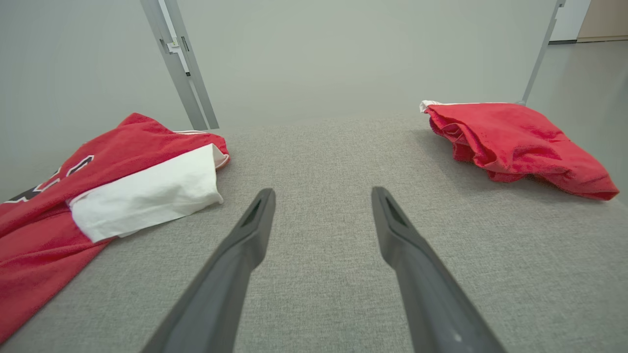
width of the white sleeve (millimetres)? Roughly is fine.
Answer:
About 56 millimetres
how far away is the red cloth @ [502, 135] from the camera in this shot
[millimetres] Roughly is fine.
Answer:
About 234 millimetres
Distance of the white sleeve from the lens (millimetres)? Roughly is fine.
Answer:
About 228 millimetres
